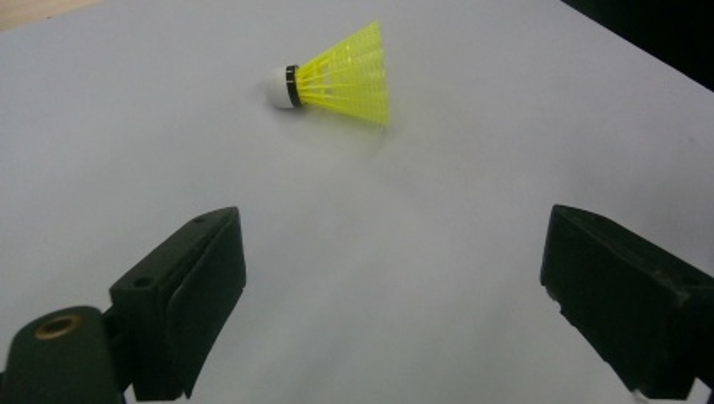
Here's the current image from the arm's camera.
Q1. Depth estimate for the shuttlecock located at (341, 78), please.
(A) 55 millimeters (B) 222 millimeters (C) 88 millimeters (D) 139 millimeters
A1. (B)

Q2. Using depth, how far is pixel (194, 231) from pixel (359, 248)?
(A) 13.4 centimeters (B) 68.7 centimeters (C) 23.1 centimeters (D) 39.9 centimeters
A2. (A)

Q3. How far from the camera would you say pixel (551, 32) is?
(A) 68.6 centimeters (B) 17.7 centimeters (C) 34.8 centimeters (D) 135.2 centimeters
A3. (C)

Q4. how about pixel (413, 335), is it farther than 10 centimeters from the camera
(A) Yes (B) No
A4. (A)

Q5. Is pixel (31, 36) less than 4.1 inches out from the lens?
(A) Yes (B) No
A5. (B)

